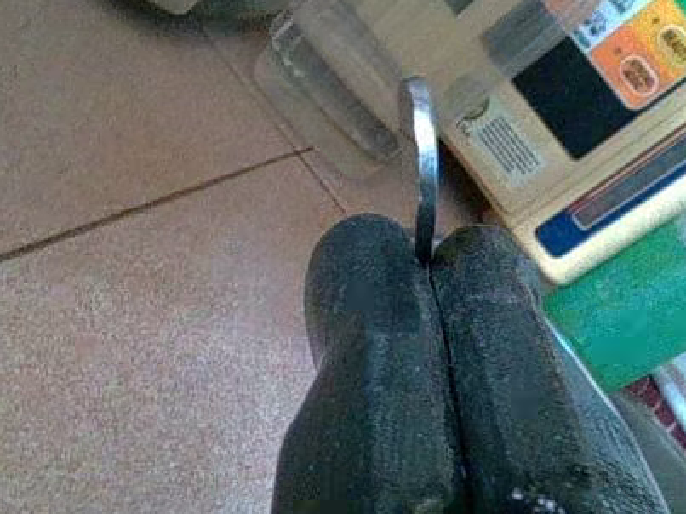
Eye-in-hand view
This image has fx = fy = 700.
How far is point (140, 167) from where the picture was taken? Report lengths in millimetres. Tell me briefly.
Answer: About 202 mm.
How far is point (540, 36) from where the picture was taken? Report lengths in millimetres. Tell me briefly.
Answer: About 299 mm.
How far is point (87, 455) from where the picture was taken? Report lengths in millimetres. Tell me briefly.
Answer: About 142 mm.
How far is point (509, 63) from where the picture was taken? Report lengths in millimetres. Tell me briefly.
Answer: About 308 mm.
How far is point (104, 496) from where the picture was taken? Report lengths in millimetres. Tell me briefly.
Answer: About 140 mm.
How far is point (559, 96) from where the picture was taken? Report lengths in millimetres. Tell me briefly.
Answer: About 305 mm.
